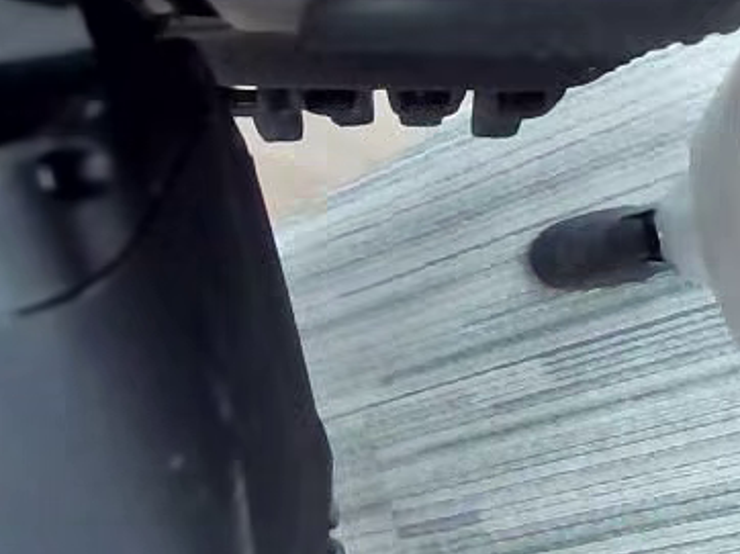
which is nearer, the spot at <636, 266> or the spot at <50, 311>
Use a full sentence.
In the comparison between the spot at <636, 266> and the spot at <50, 311>, the closer to the camera is the spot at <50, 311>.
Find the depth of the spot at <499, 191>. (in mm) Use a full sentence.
The distance from the camera to the spot at <499, 191> is 643 mm.
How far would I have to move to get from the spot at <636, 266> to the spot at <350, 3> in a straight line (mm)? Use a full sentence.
The distance from the spot at <636, 266> to the spot at <350, 3> is 566 mm.
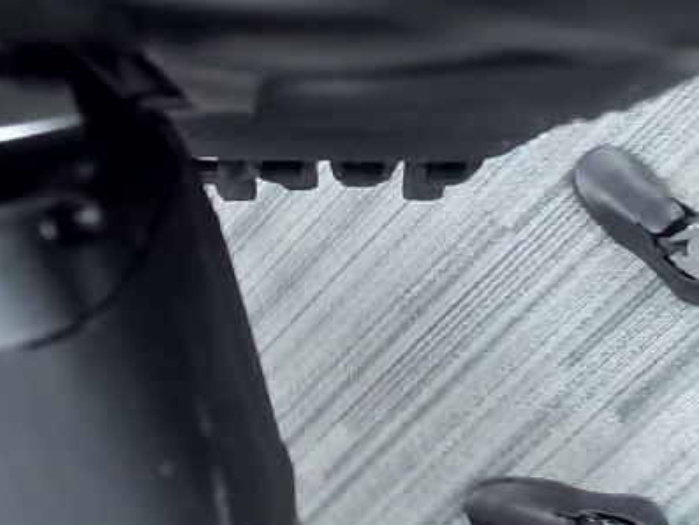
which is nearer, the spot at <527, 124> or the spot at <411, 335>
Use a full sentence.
In the comparison between the spot at <527, 124> and the spot at <411, 335>, the closer to the camera is the spot at <527, 124>.
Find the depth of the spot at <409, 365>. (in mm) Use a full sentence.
The distance from the camera to the spot at <409, 365> is 615 mm.
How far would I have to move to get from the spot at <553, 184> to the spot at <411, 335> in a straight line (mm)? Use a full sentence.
The distance from the spot at <553, 184> to the spot at <411, 335> is 221 mm.
